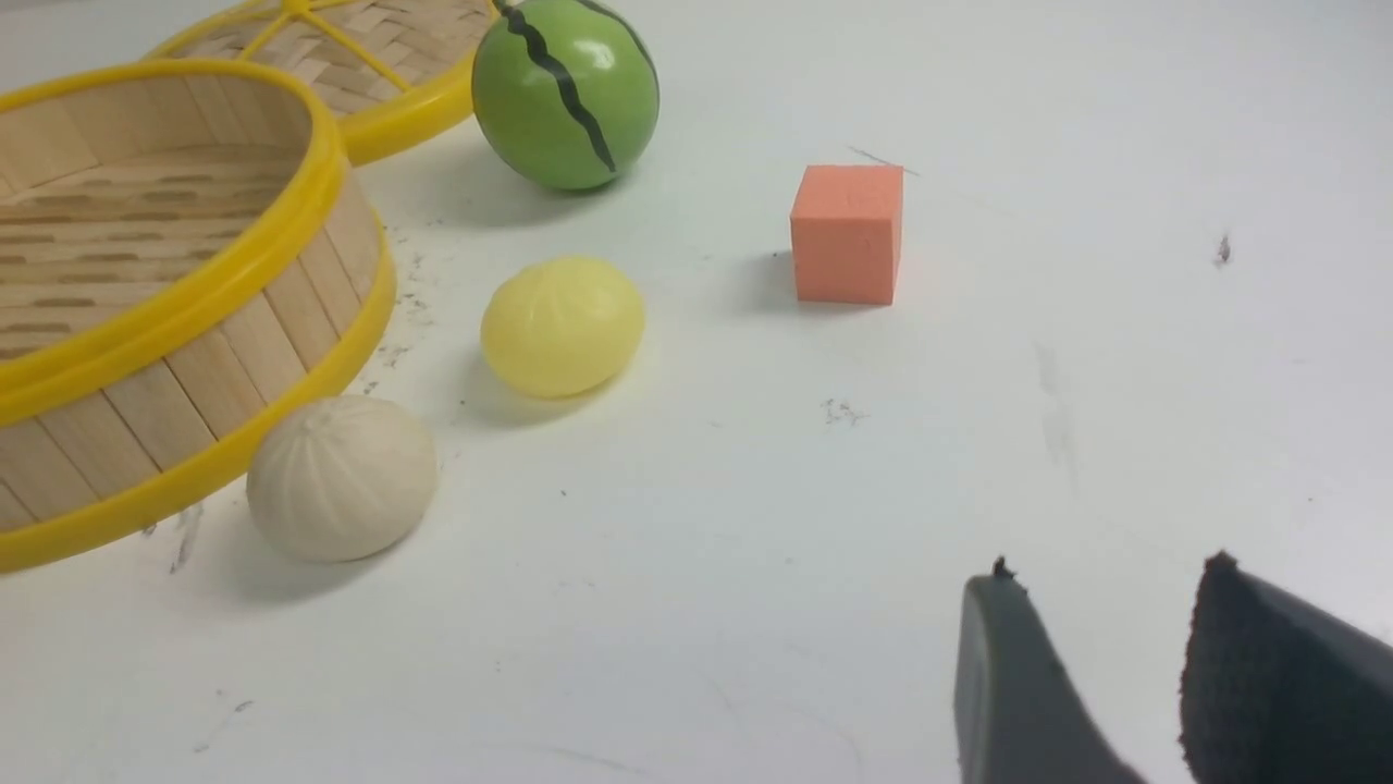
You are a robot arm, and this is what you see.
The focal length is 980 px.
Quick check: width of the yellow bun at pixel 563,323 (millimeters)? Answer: 53 millimeters
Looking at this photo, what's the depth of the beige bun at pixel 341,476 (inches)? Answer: 10.7 inches
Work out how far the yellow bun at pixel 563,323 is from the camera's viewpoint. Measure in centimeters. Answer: 30.5 centimeters
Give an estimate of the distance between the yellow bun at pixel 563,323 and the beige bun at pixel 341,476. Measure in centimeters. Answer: 7.9 centimeters
